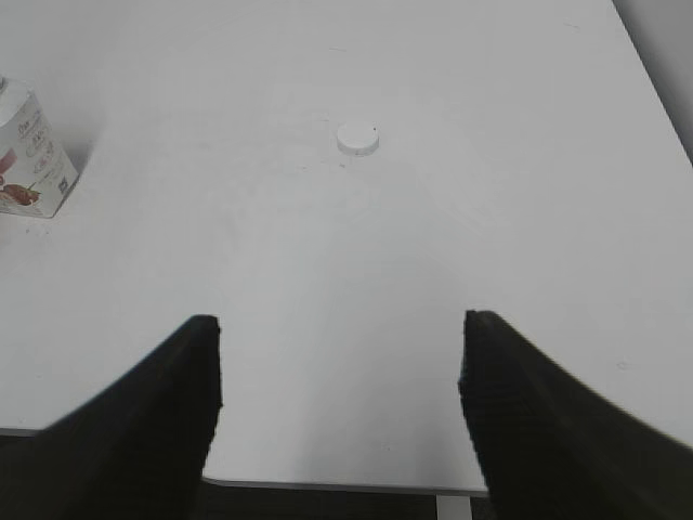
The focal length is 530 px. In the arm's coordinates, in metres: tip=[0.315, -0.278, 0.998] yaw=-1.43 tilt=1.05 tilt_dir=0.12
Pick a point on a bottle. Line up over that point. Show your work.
Bottle: at (39, 176)
Spot straight below the gripper: (330, 515)
Gap right in the image ≈ -0.215 m
Gap up in the image ≈ 0.227 m
Image right, in the arm's axes = (cos(yaw), sin(yaw)) = (cos(-1.43), sin(-1.43)) = (0.140, -0.990)
Image up, in the arm's axes = (-sin(yaw), cos(yaw)) = (0.990, 0.140)
Move = gap right × image right + gap up × image up = -0.215 × (0.140, -0.990) + 0.227 × (0.990, 0.140) = (0.195, 0.245) m
Goal = tip + move = (0.315, -0.278) + (0.195, 0.245) = (0.510, -0.033) m
Distance to move = √(0.195² + 0.245²) = 0.313 m
Lined up before moving (within 0.02 m)? 0.313 ≥ 0.02, so no
